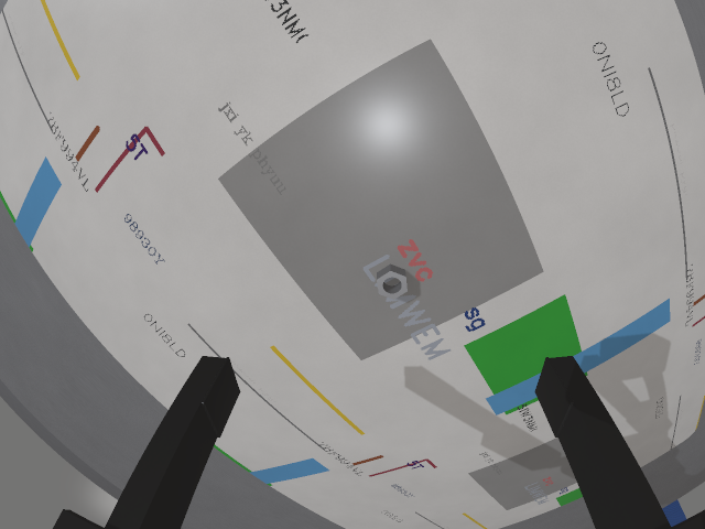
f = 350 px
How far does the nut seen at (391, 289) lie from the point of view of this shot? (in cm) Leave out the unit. 15.7
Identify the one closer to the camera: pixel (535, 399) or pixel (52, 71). pixel (52, 71)
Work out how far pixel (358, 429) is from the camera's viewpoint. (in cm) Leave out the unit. 21.2
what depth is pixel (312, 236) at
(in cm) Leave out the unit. 15.2
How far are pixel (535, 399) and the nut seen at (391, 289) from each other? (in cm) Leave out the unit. 12.8
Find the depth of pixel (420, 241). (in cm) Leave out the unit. 14.9
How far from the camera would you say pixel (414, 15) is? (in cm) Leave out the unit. 10.7
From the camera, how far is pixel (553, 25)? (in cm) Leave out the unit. 10.0
